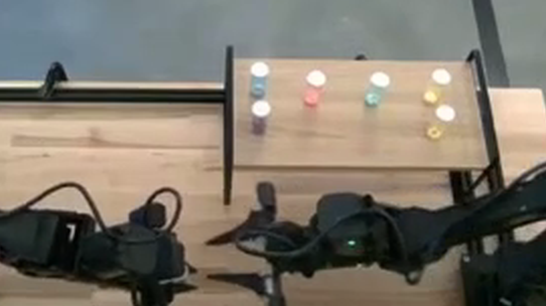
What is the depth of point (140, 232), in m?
0.757
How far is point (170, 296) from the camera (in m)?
0.862
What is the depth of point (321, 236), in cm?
80.5
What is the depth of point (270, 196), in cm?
83.0
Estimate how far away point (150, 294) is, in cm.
86.3
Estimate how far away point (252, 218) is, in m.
0.830
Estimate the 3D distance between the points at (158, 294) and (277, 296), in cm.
16.2
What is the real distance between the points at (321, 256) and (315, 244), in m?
0.017
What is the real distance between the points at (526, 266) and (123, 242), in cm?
55.5
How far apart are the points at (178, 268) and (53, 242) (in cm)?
15.9
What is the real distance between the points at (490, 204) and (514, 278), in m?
0.216
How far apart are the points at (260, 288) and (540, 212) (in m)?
0.331
